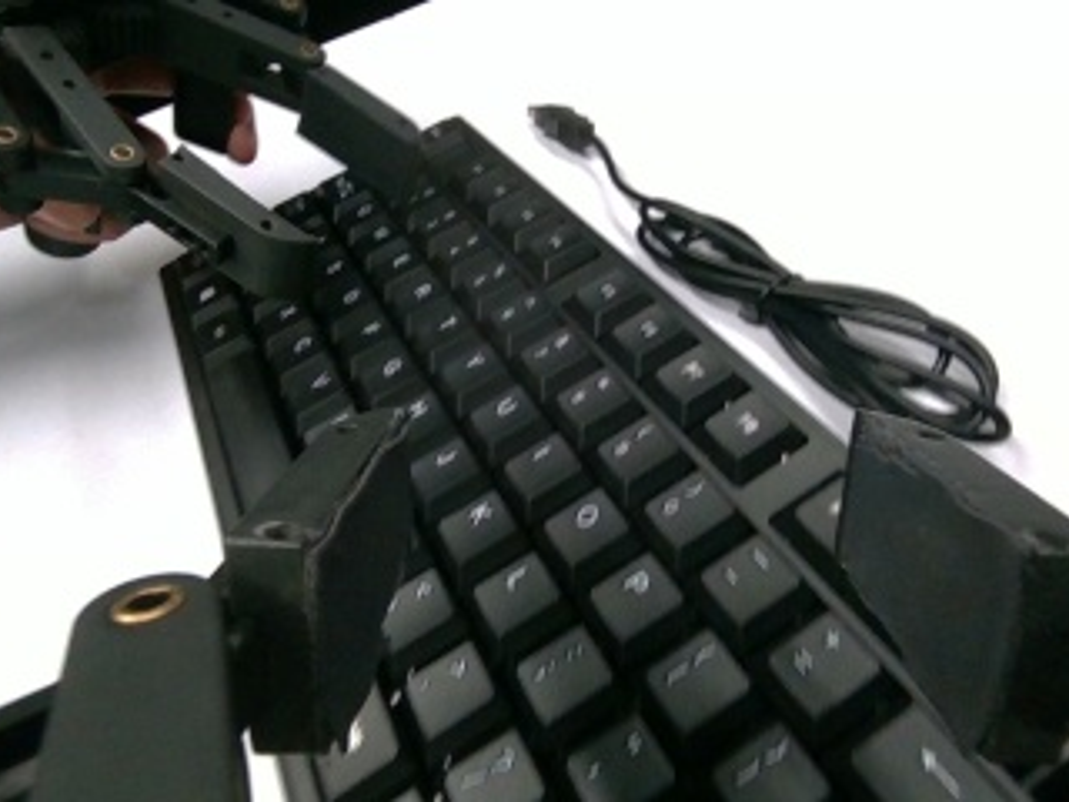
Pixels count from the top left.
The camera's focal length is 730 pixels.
the key at x=589, y=399 grasp width (mm): 16
depth to the key at x=589, y=399 (mm): 170
